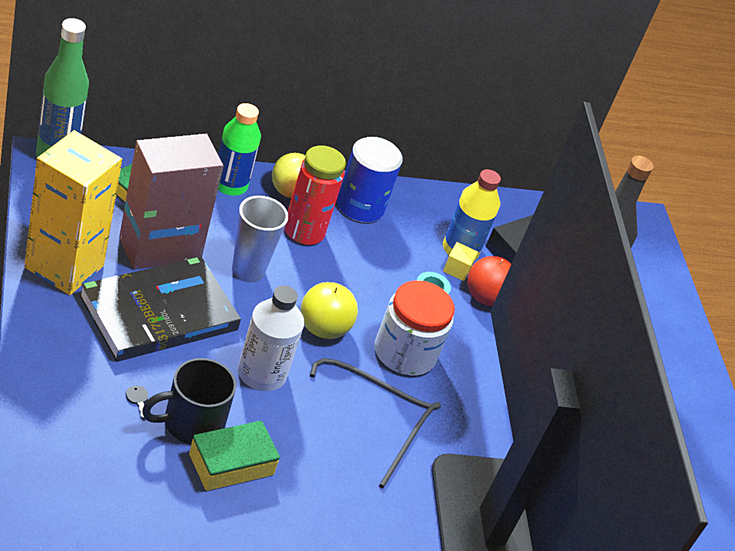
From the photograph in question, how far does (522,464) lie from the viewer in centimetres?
168.1

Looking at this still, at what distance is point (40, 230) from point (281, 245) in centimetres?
36.3

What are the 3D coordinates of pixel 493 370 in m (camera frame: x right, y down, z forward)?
(0.174, 0.130, 2.002)

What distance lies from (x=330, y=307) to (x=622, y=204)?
1.357ft

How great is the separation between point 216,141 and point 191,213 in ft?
2.144

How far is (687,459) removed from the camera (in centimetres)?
134.2

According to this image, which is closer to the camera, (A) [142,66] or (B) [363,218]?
(B) [363,218]

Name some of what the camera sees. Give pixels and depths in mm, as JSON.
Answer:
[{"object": "bottle", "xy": [63, 89], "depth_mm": 1970}, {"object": "key", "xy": [137, 396], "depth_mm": 1812}]

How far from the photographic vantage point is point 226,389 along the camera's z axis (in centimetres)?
179.8

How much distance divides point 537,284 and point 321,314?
11.91 inches

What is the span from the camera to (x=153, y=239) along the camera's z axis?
1.938m

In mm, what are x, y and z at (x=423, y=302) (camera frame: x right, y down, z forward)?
(73, 36, 1910)

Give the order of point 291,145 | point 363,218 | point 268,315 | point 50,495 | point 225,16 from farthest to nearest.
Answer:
1. point 291,145
2. point 225,16
3. point 363,218
4. point 268,315
5. point 50,495

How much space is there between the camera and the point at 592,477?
5.065 ft

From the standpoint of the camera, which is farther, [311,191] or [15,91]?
[15,91]

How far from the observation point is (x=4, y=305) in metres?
1.867

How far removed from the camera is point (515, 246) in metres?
2.131

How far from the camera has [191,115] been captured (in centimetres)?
251.7
